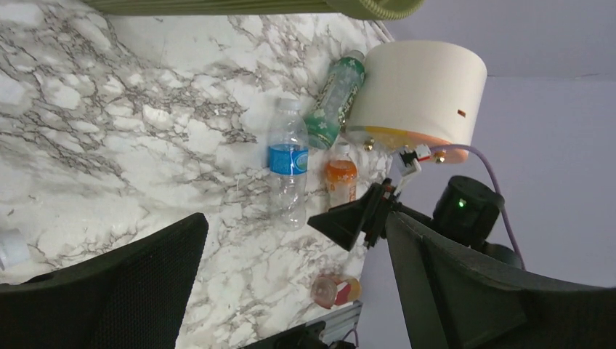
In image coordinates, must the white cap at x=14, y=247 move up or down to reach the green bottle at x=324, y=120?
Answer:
up
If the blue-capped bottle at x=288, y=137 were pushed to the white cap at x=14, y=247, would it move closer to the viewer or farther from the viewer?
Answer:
closer
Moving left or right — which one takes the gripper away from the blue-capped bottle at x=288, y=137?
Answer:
right
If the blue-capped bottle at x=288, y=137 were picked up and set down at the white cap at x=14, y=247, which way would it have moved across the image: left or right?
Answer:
left
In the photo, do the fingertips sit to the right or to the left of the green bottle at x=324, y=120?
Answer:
left
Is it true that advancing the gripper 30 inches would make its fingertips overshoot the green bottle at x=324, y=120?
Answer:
yes
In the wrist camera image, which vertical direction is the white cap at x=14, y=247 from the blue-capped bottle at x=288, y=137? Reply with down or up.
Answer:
down
